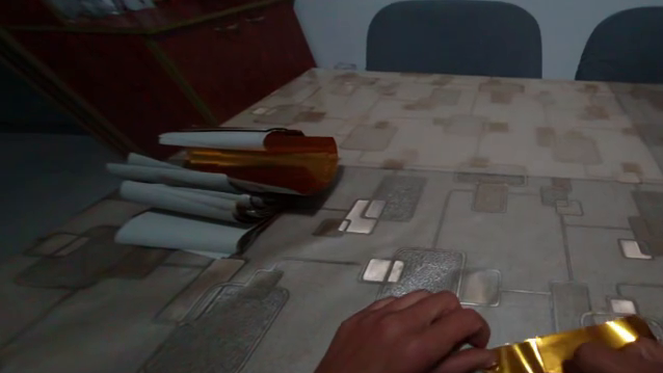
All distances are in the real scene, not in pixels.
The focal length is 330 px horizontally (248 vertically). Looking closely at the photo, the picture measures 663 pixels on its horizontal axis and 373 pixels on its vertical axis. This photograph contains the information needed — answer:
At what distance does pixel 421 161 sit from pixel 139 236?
295 mm

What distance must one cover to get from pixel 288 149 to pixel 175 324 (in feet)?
0.725

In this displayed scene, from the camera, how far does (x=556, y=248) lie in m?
0.267

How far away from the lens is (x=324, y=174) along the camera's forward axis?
1.362 feet

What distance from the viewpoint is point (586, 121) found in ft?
1.349

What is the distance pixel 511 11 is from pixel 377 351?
2.687ft

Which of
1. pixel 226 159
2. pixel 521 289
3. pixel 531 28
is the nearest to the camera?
pixel 521 289

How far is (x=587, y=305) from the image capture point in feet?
0.726

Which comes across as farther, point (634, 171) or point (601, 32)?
point (601, 32)

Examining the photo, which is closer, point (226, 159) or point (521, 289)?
point (521, 289)

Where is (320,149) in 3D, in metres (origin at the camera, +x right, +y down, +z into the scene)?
(-0.011, -0.057, 0.414)

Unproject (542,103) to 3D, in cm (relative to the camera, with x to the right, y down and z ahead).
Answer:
(35.1, -19.8, 48.8)

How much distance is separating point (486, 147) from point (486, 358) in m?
0.321

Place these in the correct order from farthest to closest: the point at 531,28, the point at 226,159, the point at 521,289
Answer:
the point at 531,28 > the point at 226,159 > the point at 521,289

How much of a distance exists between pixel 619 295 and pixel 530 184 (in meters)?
0.179

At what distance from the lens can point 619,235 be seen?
0.828ft

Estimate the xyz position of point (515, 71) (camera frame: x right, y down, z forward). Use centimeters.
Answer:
(39.0, -35.4, 64.2)

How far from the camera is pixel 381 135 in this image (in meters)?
0.506

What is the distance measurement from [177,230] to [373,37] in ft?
2.061

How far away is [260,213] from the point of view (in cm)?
38.4

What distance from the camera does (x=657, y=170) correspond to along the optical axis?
29.7 cm

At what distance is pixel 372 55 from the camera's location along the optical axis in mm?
755

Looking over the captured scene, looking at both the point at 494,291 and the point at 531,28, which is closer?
the point at 494,291
